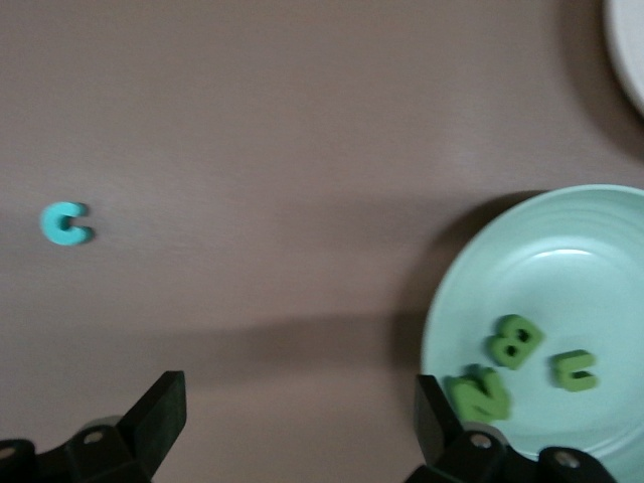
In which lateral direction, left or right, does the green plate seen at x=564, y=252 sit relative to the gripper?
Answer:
right
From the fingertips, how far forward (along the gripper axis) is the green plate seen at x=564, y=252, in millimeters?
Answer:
82 millimeters
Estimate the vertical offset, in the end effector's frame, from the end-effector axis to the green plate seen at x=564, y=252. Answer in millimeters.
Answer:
up by 51 millimeters
